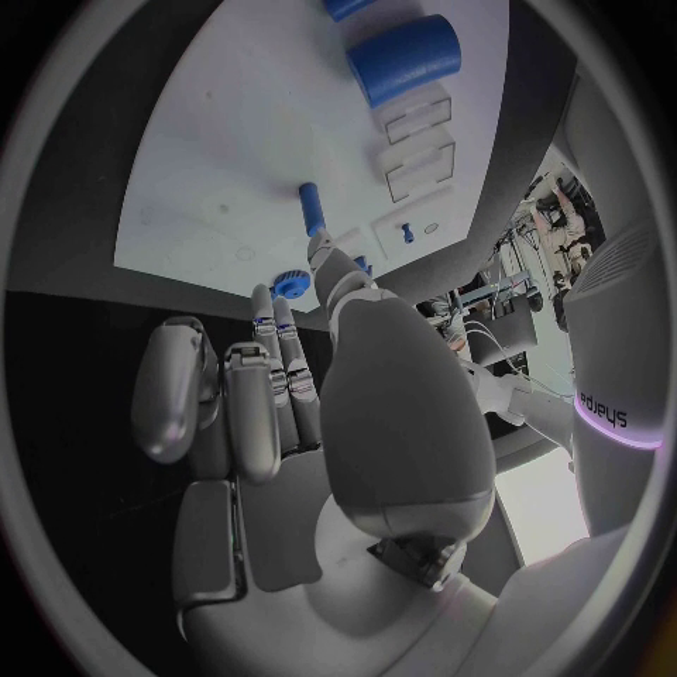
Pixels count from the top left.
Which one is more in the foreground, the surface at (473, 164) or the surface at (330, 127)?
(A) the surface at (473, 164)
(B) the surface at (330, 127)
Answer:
(B) the surface at (330, 127)
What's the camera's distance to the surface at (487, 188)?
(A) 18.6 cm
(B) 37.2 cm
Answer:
(A) 18.6 cm
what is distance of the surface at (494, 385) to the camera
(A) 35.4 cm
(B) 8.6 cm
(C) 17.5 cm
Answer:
(A) 35.4 cm
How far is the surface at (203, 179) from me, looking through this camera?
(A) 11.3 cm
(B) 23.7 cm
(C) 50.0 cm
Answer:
(A) 11.3 cm
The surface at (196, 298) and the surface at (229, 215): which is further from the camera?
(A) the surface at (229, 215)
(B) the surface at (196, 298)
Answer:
(B) the surface at (196, 298)
